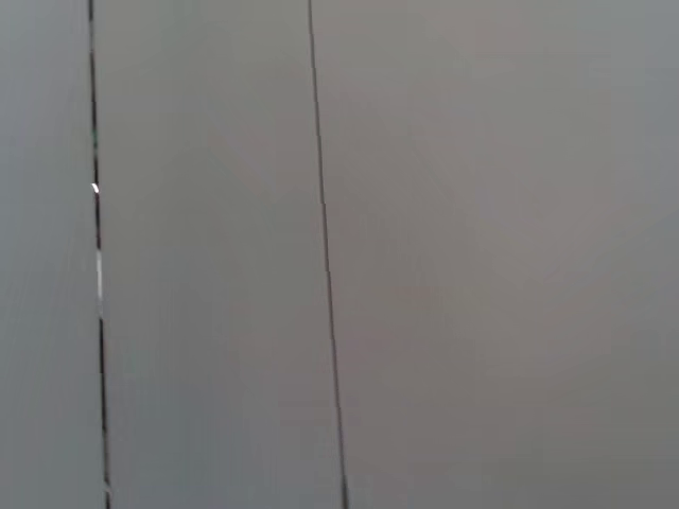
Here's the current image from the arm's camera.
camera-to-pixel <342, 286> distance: 49cm
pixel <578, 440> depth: 35cm
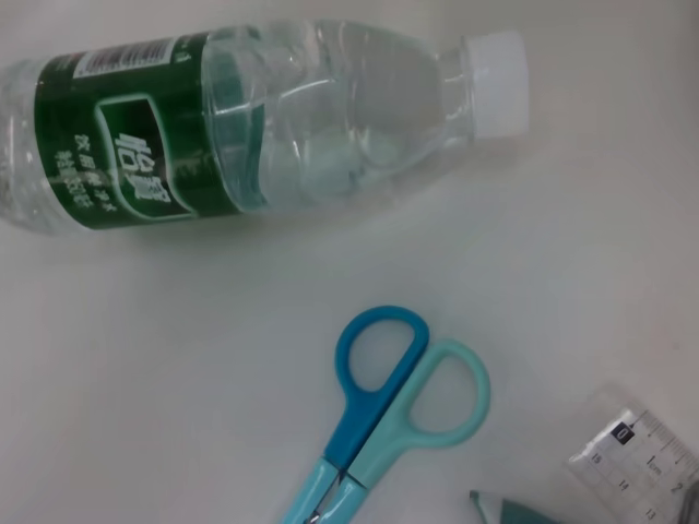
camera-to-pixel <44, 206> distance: 21cm
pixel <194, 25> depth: 27cm
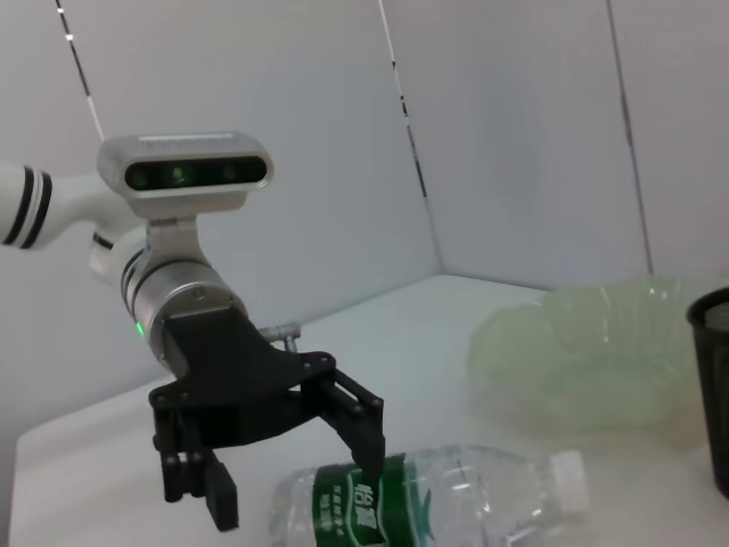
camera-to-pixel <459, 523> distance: 37cm
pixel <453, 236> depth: 98cm
